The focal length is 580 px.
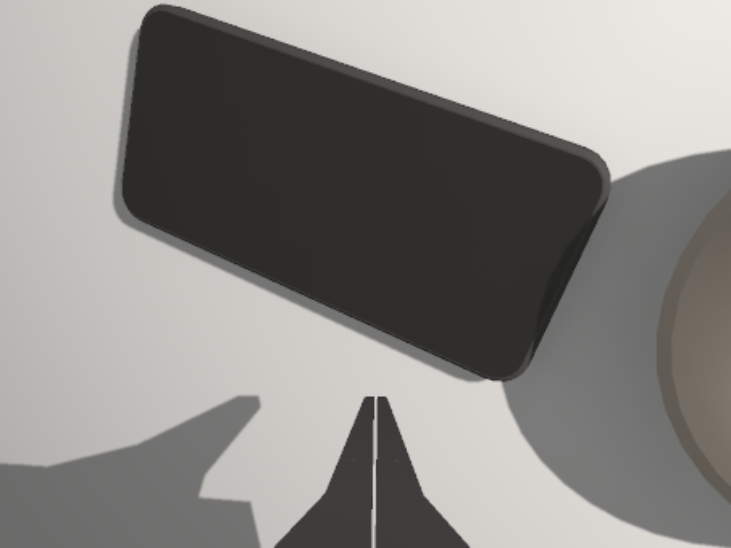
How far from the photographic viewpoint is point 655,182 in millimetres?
143

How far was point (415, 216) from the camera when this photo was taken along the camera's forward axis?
0.160 meters

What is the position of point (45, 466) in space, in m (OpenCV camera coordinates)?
(-0.147, 0.089, 0.268)

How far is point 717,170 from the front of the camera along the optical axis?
13.7cm

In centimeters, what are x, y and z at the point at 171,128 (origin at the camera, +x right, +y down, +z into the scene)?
(-6.0, -4.5, 18.0)

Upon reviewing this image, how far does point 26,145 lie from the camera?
0.215 m

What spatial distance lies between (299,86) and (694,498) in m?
0.160

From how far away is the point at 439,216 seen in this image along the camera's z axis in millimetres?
157

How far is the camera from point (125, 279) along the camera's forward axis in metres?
0.217

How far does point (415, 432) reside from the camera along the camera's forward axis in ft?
0.622

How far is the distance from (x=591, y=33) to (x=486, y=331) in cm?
8.0

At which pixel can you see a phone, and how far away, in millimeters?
[359,189], 163 millimeters

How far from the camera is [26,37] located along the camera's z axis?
201 mm
